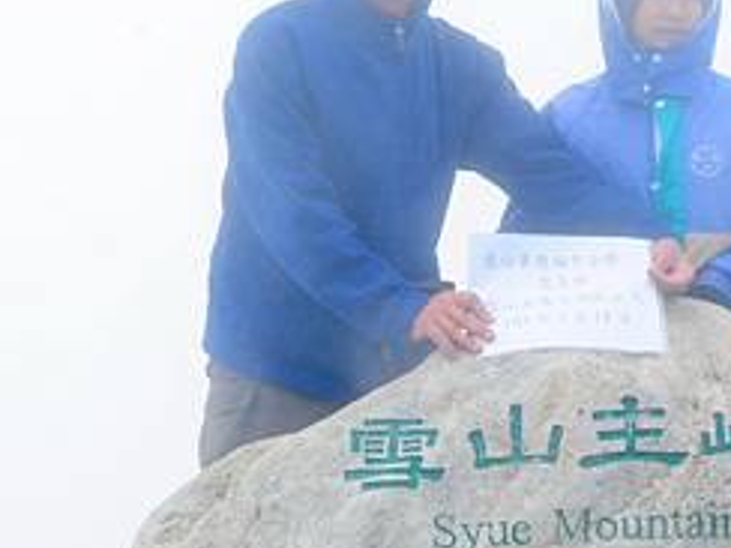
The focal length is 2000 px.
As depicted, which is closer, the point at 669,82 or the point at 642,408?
the point at 642,408

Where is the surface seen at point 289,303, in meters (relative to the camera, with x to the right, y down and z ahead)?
(-0.24, 0.09, 6.30)

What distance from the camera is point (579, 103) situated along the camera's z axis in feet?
23.2

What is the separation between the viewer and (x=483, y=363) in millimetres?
5902

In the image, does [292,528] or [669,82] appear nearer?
[292,528]

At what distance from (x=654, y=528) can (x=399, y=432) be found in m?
0.78

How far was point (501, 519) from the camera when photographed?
18.4ft

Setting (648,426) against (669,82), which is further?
(669,82)

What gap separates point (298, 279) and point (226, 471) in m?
0.62

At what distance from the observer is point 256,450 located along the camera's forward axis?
5.91 meters

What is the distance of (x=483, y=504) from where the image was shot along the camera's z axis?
5.64m

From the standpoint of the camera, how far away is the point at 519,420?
226 inches

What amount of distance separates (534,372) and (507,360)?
109 millimetres

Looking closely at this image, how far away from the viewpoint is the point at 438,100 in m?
6.49

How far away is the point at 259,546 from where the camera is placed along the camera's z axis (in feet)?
18.5

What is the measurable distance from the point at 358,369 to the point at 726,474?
4.23 feet

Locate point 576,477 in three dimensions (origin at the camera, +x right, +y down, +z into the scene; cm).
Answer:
(60, 58, 564)

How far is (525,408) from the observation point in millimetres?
5747

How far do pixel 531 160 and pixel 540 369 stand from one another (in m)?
0.98

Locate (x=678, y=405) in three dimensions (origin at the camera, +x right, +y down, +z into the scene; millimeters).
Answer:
(904, 380, 5736)

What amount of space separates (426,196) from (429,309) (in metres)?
0.67
